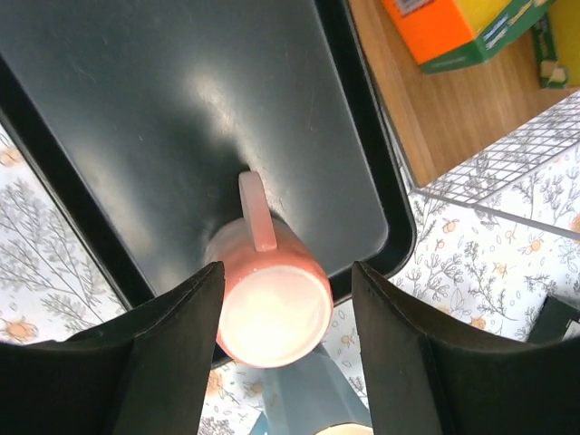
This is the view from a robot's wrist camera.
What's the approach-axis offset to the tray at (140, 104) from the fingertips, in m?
Around 0.145 meters
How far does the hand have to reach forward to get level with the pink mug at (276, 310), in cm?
Around 1.9 centimeters
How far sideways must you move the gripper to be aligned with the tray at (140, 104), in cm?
Left 10.7 centimeters
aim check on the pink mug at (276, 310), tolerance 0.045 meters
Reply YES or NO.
NO
